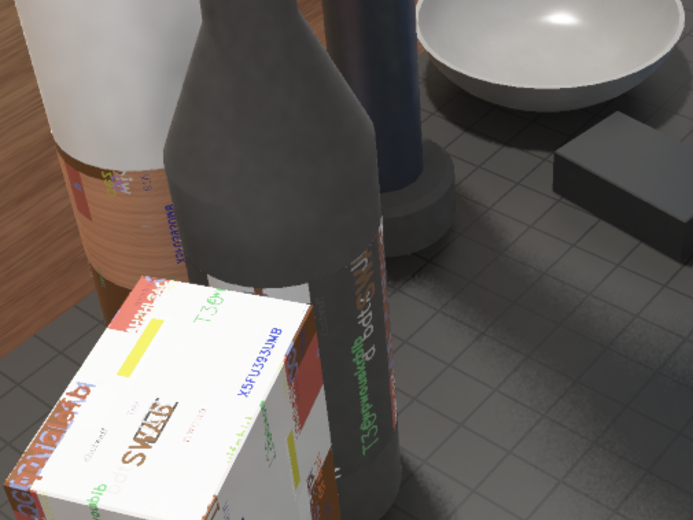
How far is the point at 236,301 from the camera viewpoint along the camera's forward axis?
416 millimetres

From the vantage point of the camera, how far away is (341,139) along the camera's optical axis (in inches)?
16.87

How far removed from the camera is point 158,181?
1.644ft

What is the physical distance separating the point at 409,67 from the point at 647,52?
0.727 ft

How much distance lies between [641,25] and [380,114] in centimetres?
24.8

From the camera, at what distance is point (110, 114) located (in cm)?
48.1

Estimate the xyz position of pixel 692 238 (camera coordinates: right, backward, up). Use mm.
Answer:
(179, -655, 11)

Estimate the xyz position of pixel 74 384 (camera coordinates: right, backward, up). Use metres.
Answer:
(-0.084, -0.393, -0.039)

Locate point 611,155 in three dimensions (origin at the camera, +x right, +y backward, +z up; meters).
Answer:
(0.144, -0.687, 0.057)

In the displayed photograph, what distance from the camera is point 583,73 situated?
79.4 centimetres

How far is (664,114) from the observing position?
761 mm

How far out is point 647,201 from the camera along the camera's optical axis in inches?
25.85

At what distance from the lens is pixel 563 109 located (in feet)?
2.428

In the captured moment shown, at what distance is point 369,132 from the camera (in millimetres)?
445
